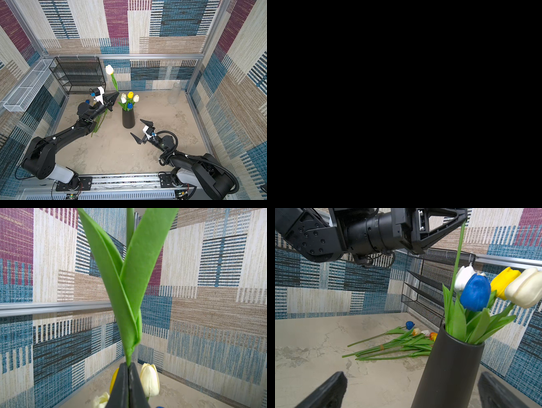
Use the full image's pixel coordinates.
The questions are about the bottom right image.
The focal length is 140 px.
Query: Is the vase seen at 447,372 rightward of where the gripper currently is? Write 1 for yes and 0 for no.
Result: 1
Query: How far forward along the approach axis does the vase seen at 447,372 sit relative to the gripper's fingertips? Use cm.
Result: 8 cm
